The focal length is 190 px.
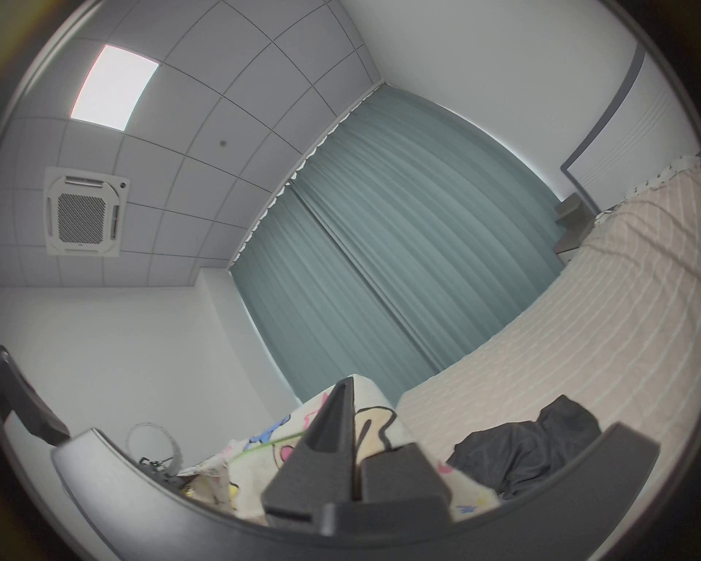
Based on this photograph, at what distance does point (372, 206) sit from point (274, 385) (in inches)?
87.06

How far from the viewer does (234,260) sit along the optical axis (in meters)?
2.58

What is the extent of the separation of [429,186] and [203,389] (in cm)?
304.3

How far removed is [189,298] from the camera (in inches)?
84.69

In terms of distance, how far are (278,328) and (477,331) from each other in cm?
205.3

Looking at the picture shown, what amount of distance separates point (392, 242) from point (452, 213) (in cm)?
56.1

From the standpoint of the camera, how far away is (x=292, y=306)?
6.732 feet

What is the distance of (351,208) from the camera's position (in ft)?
5.78

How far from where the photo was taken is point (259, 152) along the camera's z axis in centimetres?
161.5

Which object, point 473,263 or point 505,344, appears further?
point 473,263

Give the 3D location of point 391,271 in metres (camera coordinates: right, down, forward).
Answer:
(0.348, -0.071, 1.596)

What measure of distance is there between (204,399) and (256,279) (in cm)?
156.5

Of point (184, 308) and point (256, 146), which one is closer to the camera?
point (256, 146)

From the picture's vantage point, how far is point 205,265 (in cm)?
227.1

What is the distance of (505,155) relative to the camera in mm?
1147

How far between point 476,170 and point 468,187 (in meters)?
0.18

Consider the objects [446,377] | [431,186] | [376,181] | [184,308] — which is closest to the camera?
[446,377]

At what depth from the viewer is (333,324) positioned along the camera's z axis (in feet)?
6.01

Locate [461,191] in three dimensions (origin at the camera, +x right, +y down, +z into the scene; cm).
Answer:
(91.6, -72.7, 133.6)

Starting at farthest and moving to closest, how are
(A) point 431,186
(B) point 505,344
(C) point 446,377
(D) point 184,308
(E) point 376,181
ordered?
(D) point 184,308 > (E) point 376,181 > (A) point 431,186 > (C) point 446,377 > (B) point 505,344

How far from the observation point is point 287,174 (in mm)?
2071

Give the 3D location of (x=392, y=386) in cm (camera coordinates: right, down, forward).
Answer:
(38.5, 97.4, 157.0)

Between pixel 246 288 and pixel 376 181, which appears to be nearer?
pixel 376 181
